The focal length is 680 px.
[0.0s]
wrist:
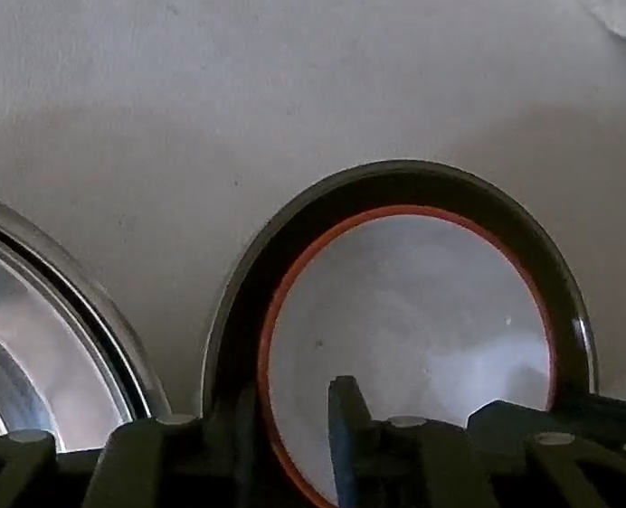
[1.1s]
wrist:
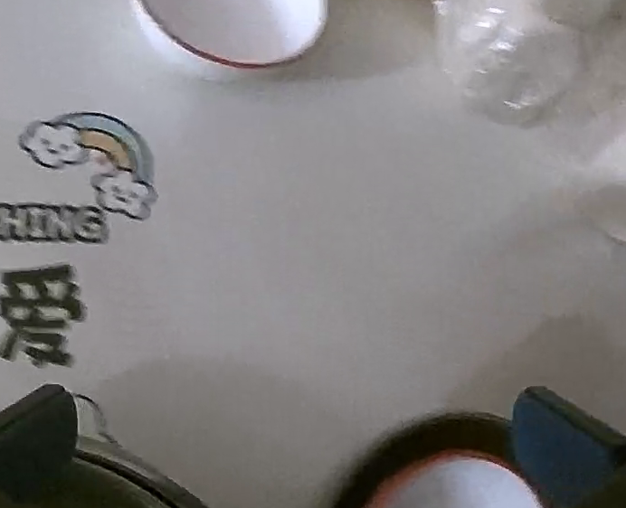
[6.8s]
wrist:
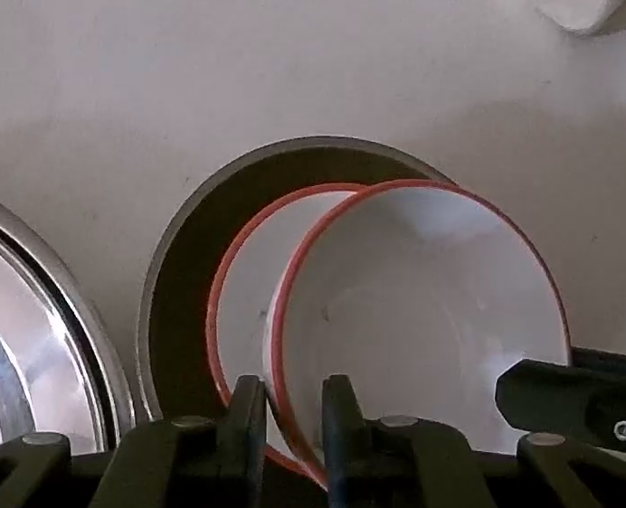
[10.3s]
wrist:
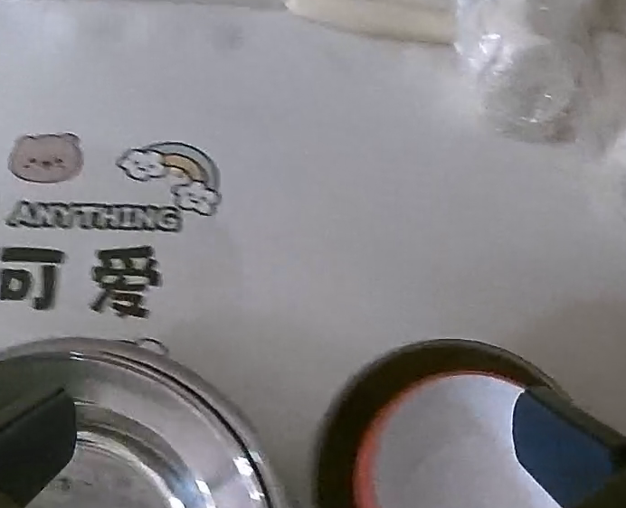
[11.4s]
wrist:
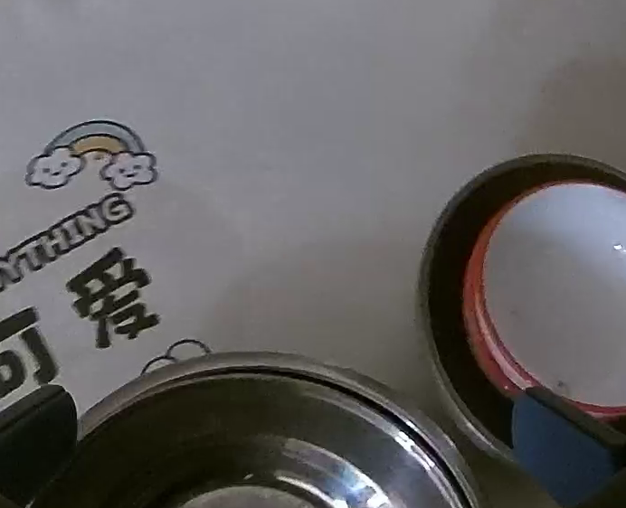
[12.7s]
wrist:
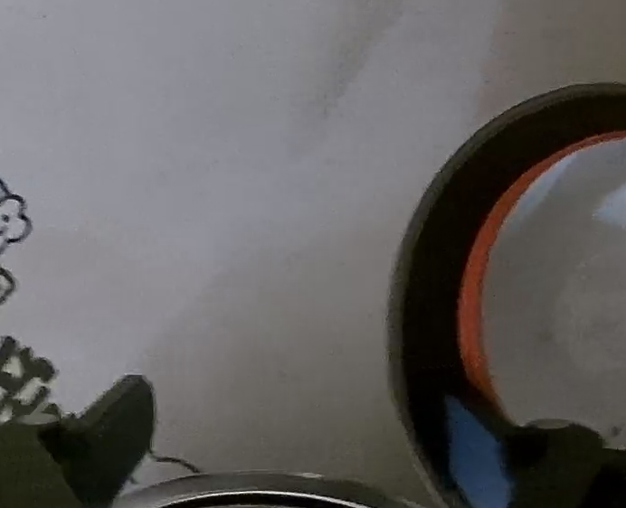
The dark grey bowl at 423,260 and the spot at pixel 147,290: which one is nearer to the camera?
I'd say the dark grey bowl at 423,260.
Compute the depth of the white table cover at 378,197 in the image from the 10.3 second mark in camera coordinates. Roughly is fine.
Around 38 centimetres.
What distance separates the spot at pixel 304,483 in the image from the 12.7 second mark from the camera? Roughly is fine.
17 centimetres, roughly.
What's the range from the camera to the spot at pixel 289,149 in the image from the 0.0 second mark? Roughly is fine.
23 centimetres or so.
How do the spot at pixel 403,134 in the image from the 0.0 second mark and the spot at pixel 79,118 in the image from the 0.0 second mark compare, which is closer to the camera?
It's the spot at pixel 79,118 in the image from the 0.0 second mark.
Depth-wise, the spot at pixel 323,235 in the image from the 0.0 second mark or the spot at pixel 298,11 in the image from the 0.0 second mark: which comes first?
The spot at pixel 323,235 in the image from the 0.0 second mark is closest.
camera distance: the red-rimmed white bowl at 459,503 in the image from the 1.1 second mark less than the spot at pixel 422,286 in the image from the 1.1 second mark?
Yes
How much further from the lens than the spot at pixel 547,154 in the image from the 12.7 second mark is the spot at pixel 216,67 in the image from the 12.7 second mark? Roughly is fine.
7 centimetres.
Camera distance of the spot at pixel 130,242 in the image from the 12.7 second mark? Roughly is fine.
Depth: 21 centimetres.
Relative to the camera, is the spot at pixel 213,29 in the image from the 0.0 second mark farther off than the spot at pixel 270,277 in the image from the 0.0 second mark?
Yes
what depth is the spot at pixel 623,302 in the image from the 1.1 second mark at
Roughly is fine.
37 centimetres from the camera.
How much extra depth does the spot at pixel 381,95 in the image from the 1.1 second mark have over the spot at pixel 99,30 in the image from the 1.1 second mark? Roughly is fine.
6 centimetres, approximately.
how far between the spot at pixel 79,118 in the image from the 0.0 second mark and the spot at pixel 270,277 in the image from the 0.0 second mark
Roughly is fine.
Just about 9 centimetres.
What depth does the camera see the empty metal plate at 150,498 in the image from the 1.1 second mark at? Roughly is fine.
Looks like 21 centimetres.
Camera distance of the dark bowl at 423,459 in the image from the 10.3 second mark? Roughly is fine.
Somewhere near 26 centimetres.
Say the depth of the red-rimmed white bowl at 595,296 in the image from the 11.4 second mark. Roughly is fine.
The depth is 24 centimetres.
